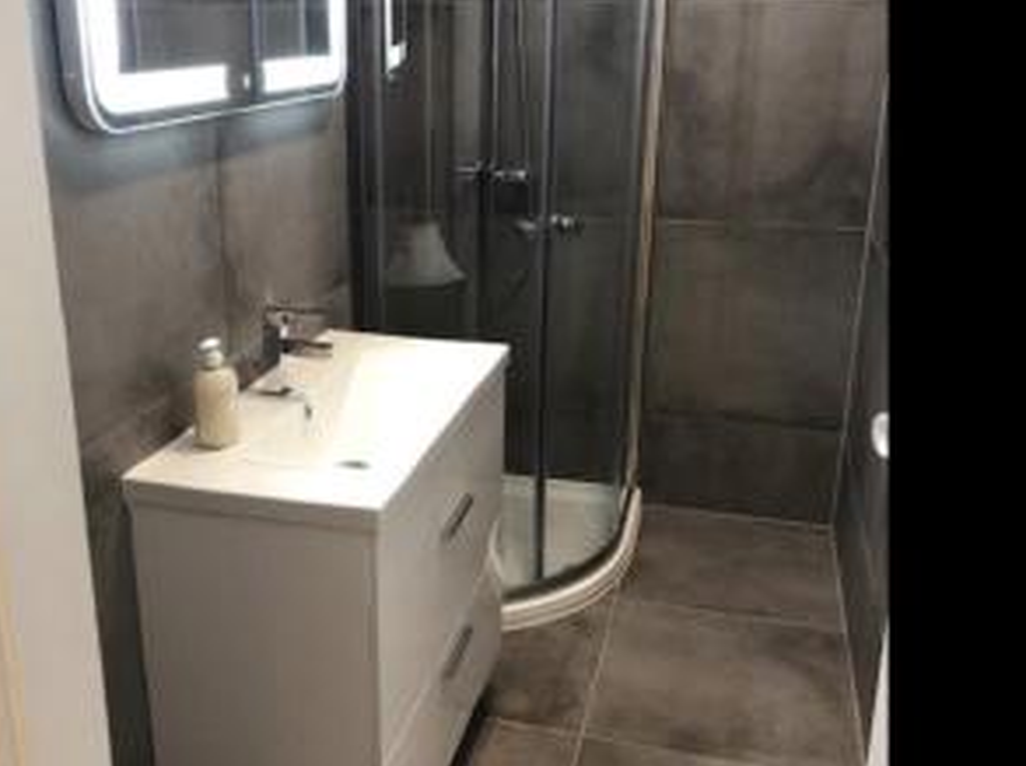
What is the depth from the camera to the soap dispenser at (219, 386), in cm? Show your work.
Edges: (216, 336), (216, 450)
Real size across the view: about 16.9 cm
Apparent size = 450 - 336 = 114 px
Focal length: about 1030 px
Distance = focal length * real size / apparent size = 1030 * 16.9 / 114 = 152.7 cm
